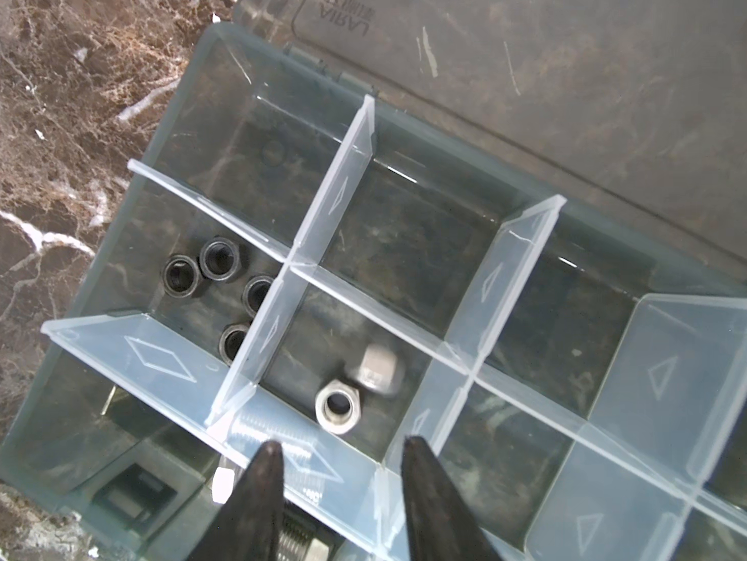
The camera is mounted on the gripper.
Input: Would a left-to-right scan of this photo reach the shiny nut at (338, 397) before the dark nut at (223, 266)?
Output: no
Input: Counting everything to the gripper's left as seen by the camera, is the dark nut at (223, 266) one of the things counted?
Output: yes
